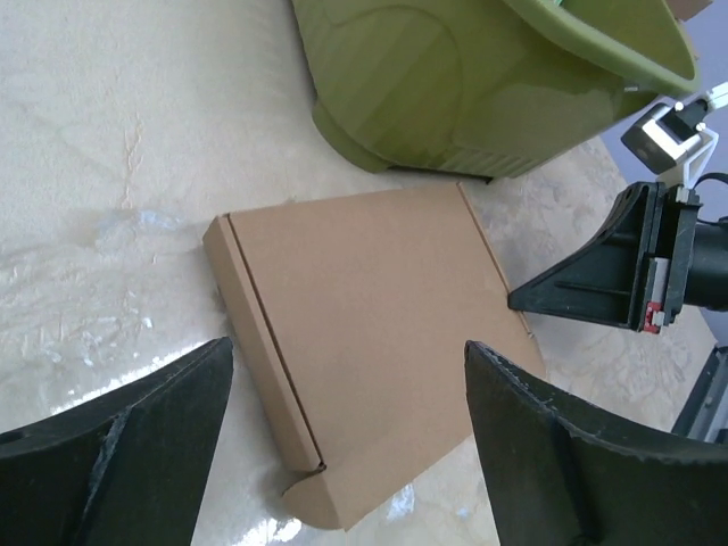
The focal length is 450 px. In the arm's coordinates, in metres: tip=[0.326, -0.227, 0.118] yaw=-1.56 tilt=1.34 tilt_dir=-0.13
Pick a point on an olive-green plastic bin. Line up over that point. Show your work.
Olive-green plastic bin: at (484, 88)
Spot straight below the gripper: (263, 394)
Gap right in the picture ≈ 0.080 m
Gap up in the picture ≈ 0.163 m
Picture right, in the arm's axes = (cos(yaw), sin(yaw)) = (cos(-1.56), sin(-1.56)) = (0.011, -1.000)
Picture up, in the arm's axes = (-sin(yaw), cos(yaw)) = (1.000, 0.011)
Move = gap right * picture right + gap up * picture up = 0.080 * (0.011, -1.000) + 0.163 * (1.000, 0.011) = (0.164, -0.078) m
New position = tip + move = (0.326, -0.227) + (0.164, -0.078) = (0.490, -0.305) m
Length of the move = sqrt(0.164^2 + (-0.078)^2) = 0.182 m
Lined up to begin with (within 0.02 m)? 0.182 >= 0.02, so no
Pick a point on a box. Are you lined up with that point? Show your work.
Box: at (357, 296)
Spot straight below the gripper: (263, 394)
Gap right in the picture ≈ 0.045 m
Gap up in the picture ≈ 0.057 m
Picture right, in the arm's axes = (cos(yaw), sin(yaw)) = (cos(-1.56), sin(-1.56)) = (0.011, -1.000)
Picture up, in the arm's axes = (-sin(yaw), cos(yaw)) = (1.000, 0.011)
Move = gap right * picture right + gap up * picture up = 0.045 * (0.011, -1.000) + 0.057 * (1.000, 0.011) = (0.057, -0.044) m
New position = tip + move = (0.326, -0.227) + (0.057, -0.044) = (0.383, -0.271) m
Length of the move = sqrt(0.057^2 + (-0.044)^2) = 0.072 m
Lined up (within 0.02 m)? 0.072 >= 0.02, so no
